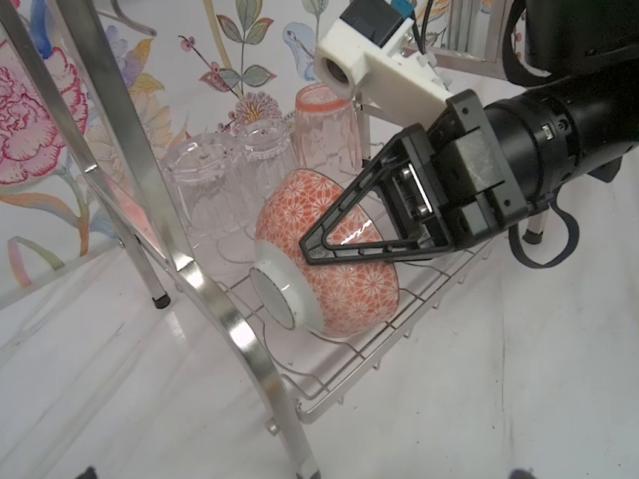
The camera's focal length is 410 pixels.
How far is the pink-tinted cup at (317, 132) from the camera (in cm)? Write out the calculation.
Physical size ≈ 6.9 cm
Opposite edges: (294, 132), (360, 132)
Apparent size = 360 − 294 = 66 px
Depth = focal length × physical size / apparent size = 410 × 6.9 / 66 = 42.9 cm
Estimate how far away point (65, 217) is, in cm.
50.4
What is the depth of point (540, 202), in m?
0.23
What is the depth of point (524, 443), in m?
0.28
